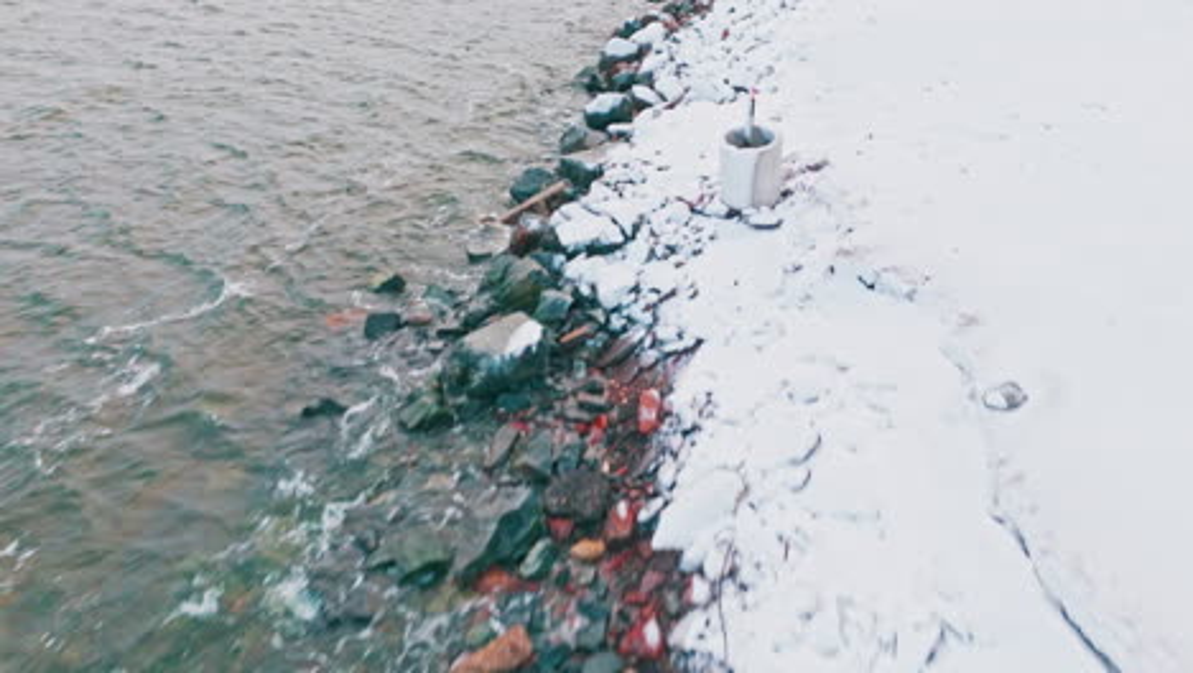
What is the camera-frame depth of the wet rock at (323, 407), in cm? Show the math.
Edge pixels: (300, 410), (347, 407)
Actual size across the line of sight ≈ 40.6 cm
Size in pixels = √((347 - 300)² + (410 - 407)²) = 47 px
Focal length ≈ 750 px
Depth = focal length × actual size / size in pixels = 750 × 40.6 / 47 = 647.9 cm
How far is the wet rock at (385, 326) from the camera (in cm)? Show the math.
Edge pixels: (362, 327), (402, 320)
Actual size across the line of sight ≈ 39.6 cm
Size in pixels = √((402 - 362)² + (327 - 320)²) = 41 px
Depth = focal length × actual size / size in pixels = 750 × 39.6 / 41 = 724.4 cm
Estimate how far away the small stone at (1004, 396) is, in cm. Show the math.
Edge pixels: (980, 397), (1028, 397)
Actual size across the line of sight ≈ 27.8 cm
Size in pixels = 1028 - 980 = 48 px
Depth = focal length × actual size / size in pixels = 750 × 27.8 / 48 = 434.4 cm
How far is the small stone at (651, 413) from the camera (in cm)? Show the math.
Edge pixels: (649, 387), (649, 433)
Actual size across the line of sight ≈ 35.0 cm
Size in pixels = 433 - 387 = 46 px
Depth = focal length × actual size / size in pixels = 750 × 35.0 / 46 = 570.7 cm
